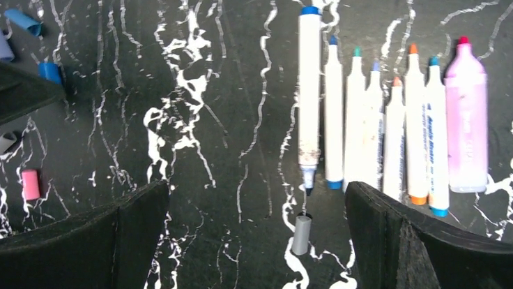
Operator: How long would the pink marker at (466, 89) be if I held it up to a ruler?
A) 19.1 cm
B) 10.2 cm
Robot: B
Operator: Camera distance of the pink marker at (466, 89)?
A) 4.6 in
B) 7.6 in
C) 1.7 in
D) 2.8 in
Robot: B
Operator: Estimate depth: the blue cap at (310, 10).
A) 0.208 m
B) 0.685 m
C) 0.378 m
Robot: A
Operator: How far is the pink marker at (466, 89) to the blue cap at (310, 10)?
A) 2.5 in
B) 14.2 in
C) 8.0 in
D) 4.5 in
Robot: D
